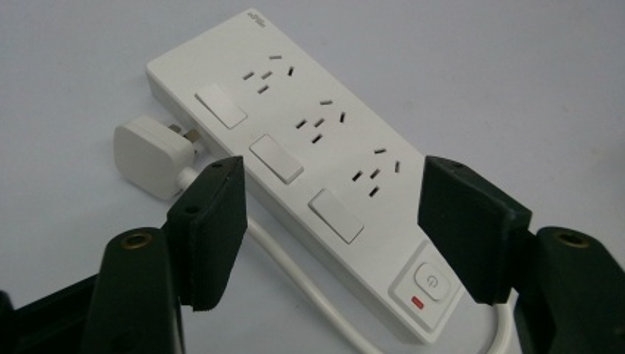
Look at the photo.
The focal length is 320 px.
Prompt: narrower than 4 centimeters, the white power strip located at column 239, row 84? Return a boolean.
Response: False

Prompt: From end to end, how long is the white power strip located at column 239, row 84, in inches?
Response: Somewhere around 8.2 inches.

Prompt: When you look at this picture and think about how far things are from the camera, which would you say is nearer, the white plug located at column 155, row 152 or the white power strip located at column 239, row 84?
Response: The white plug sits closer.

